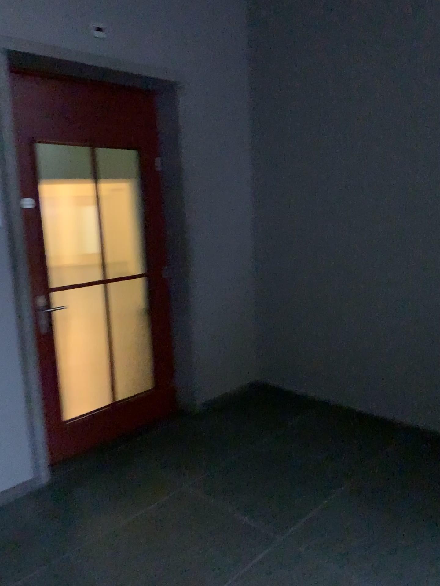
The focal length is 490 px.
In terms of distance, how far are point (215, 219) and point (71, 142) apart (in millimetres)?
1236

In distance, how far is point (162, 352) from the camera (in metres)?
3.63

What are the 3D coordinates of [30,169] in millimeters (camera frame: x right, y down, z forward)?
(-1069, -663, 2754)

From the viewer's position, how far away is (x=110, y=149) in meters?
3.19

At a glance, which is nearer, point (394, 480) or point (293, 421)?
point (394, 480)

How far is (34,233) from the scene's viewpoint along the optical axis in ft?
9.23

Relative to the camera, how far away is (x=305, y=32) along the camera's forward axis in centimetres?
338

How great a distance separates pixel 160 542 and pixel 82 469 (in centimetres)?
87

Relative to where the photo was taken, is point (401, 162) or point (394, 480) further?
point (401, 162)

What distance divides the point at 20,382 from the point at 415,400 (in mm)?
2433

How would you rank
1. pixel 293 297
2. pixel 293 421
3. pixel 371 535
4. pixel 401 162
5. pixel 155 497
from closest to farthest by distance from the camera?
pixel 371 535 < pixel 155 497 < pixel 401 162 < pixel 293 421 < pixel 293 297

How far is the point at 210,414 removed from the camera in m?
3.70

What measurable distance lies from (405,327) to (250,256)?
1393 mm

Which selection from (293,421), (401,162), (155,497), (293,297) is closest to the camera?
(155,497)

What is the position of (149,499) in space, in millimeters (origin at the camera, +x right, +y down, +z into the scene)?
(-380, 1153, 2643)

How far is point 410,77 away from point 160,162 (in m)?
1.69

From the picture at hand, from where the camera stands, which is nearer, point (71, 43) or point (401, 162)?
point (71, 43)

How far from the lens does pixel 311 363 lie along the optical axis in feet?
12.3

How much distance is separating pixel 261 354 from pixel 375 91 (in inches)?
85.9

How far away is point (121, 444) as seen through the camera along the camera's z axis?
328 cm

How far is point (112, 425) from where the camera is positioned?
11.1 ft

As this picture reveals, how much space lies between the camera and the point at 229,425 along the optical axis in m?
3.50

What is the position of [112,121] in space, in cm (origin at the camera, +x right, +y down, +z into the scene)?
(-70, -108, 319)
